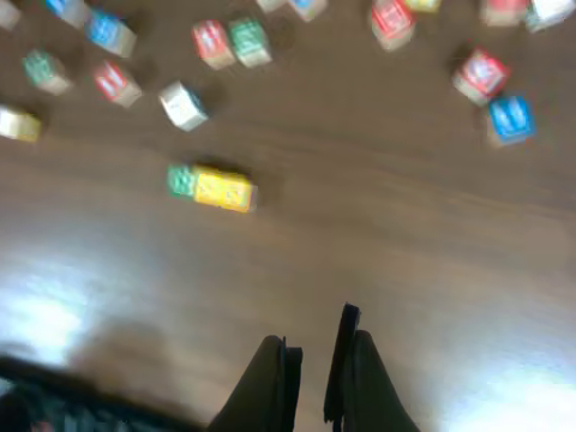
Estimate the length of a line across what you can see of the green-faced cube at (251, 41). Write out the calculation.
True size ≈ 3.6 cm
Endpoints: (232, 46), (265, 38)
Apparent size = √((265 − 232)² + (46 − 38)²) = 34 px
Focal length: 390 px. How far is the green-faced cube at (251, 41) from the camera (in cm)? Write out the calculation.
Depth = focal length × true size ÷ apparent size = 390 × 3.6 ÷ 34 = 41.3 cm
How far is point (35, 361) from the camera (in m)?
0.51
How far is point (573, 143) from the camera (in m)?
0.37
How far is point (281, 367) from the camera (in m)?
0.07
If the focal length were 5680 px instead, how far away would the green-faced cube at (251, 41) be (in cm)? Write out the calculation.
Depth = focal length × true size ÷ apparent size = 5680 × 3.6 ÷ 34 = 601.4 cm
